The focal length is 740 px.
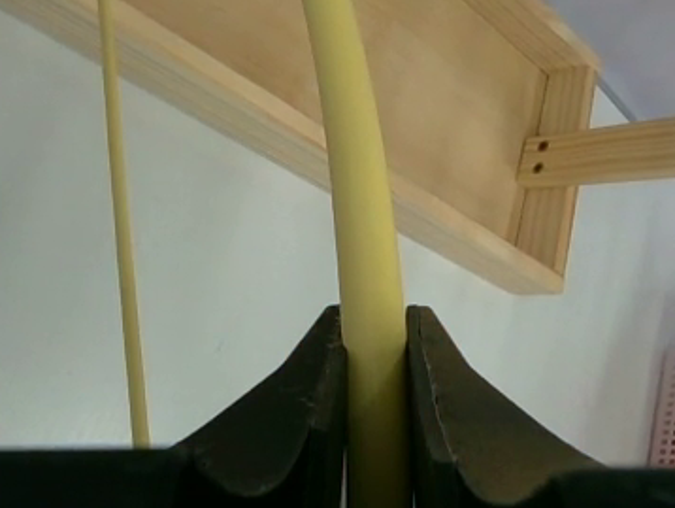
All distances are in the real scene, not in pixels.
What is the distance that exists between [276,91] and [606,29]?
427mm

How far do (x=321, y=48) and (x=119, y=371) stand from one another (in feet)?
1.078

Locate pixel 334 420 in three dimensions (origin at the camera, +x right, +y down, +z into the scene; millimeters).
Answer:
(0, 22, 98)

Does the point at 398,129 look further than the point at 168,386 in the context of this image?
Yes

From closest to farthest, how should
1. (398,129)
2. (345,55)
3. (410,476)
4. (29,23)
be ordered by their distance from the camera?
(410,476)
(345,55)
(29,23)
(398,129)

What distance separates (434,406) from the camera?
0.094 meters

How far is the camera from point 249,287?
0.482 meters

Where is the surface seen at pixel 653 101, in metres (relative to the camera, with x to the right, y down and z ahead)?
(0.365, -0.176, 0.826)

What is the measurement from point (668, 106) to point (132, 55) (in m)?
0.654

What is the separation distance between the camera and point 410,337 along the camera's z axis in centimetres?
12.4

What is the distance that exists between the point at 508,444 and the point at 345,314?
4.6 cm

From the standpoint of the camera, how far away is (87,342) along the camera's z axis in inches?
16.27

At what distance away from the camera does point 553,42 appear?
26.05 inches

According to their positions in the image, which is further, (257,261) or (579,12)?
(579,12)

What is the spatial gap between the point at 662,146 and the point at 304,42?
28.8 cm

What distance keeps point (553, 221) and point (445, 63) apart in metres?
0.166

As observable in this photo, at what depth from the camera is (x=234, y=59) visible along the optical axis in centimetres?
47.8

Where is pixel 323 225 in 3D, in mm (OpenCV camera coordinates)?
(-10, -20, 524)

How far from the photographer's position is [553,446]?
81 mm

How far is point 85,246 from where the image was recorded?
41.5 centimetres

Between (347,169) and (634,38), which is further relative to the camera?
(634,38)

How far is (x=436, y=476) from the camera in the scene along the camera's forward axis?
72mm

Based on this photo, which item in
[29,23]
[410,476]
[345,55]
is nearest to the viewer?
[410,476]
